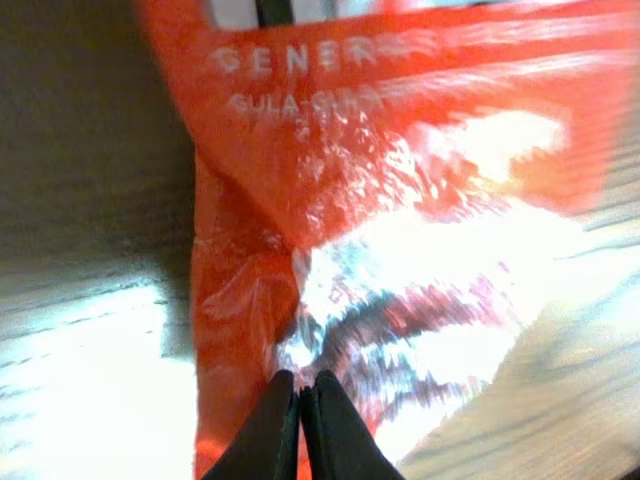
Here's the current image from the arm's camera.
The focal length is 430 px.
Report the depth value at the point at (102, 104). (in inches) Round it.
3 inches or so.
Tell me how far into the scene the point at (296, 295) sits, measured from the camera. (in inches) Round it.
Looks like 5 inches.
Which object has the greater depth, the point at (239, 320) or the point at (456, 238)?
The point at (456, 238) is further.
Please tell me the depth of the point at (74, 42) as seen from the camera. (in inches) Round it.
Around 3 inches.
I'd like to know the distance between the point at (239, 320) and the point at (12, 199). (in inches) Round it.
Roughly 2 inches.
Compute the depth of the point at (12, 199) in camera coordinates. (in inches) Round it.
It's about 3 inches away.
please estimate depth for the point at (22, 462)
(in inches) Round it.
It's roughly 4 inches from the lens.
